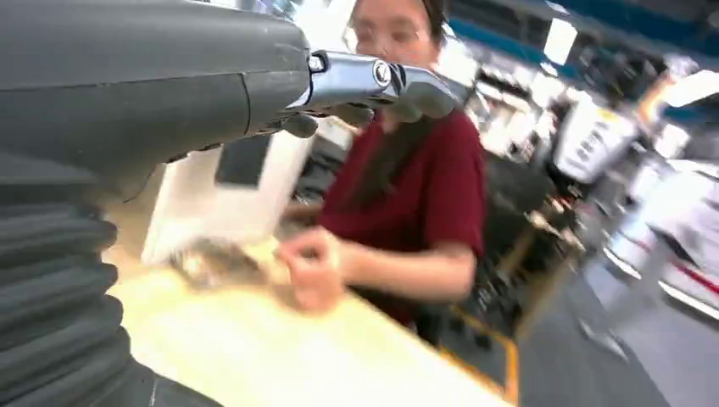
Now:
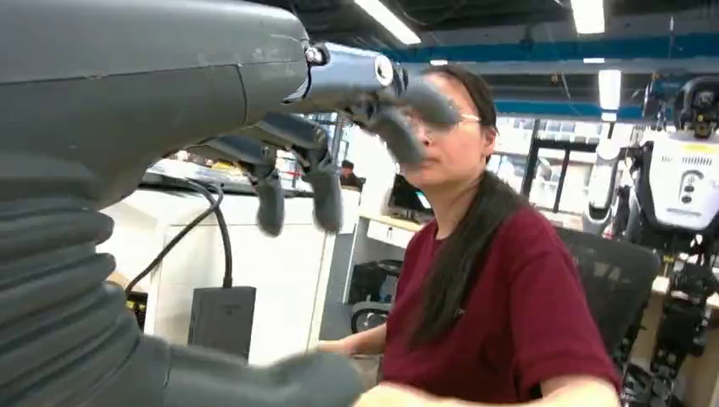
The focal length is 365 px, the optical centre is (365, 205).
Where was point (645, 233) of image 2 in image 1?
[544, 176]
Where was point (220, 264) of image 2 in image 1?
hidden
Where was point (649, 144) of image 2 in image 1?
[575, 104]
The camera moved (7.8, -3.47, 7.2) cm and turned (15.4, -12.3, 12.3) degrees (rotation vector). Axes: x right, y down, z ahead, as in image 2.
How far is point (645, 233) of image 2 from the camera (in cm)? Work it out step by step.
In image 1: (544, 176)
Lens distortion: small
With the camera's turn undone = (544, 176) rotated by (-15.4, 12.3, -12.3) degrees = (653, 225)
Parallax in x = 653 - 645 = 8 px, too small to triangulate
Estimated depth ~ 150.8 cm
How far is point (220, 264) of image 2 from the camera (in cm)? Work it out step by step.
In image 1: hidden, so can't triangulate
Estimated depth ~ 33.4 cm
